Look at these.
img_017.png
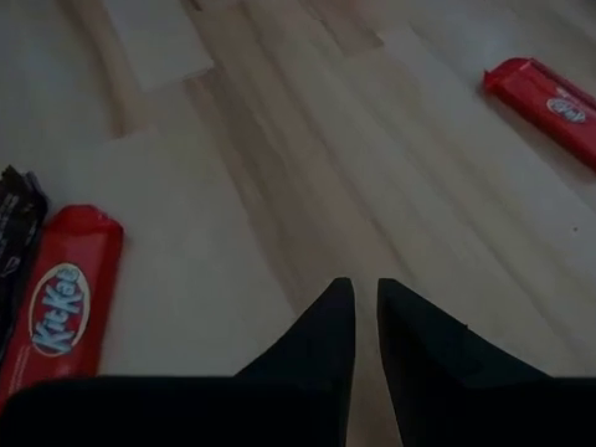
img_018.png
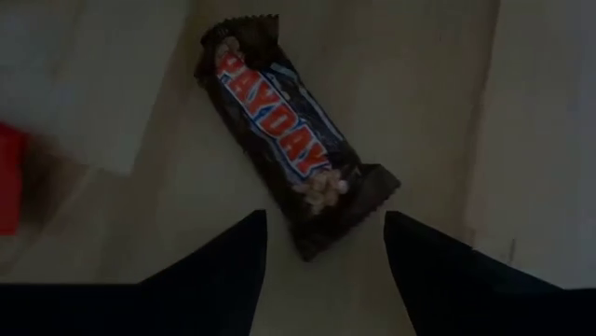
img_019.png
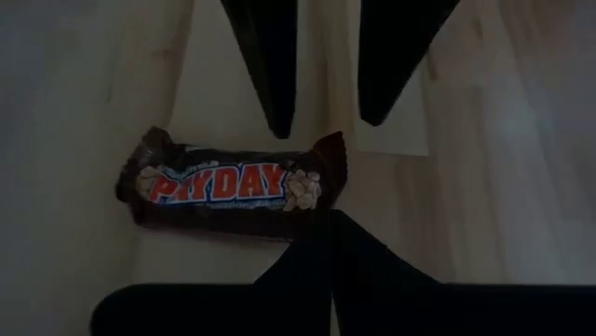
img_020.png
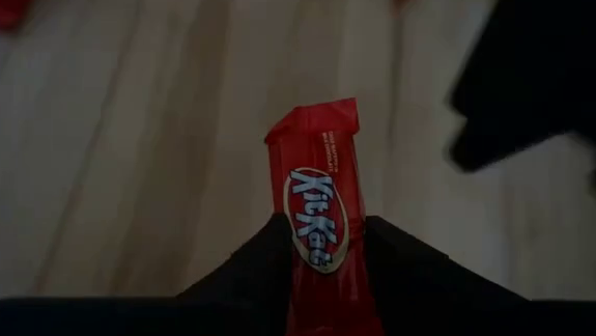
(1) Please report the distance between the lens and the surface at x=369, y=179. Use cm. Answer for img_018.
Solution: About 10.8 cm
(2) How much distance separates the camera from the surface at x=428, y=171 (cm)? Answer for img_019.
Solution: About 15.6 cm
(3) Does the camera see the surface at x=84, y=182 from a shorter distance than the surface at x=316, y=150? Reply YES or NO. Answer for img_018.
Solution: NO
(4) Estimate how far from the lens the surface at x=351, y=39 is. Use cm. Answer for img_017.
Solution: About 24.2 cm
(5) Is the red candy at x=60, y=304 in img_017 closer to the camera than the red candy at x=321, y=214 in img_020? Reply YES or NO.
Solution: NO
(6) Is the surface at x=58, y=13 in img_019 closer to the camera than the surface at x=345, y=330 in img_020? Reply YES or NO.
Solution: NO
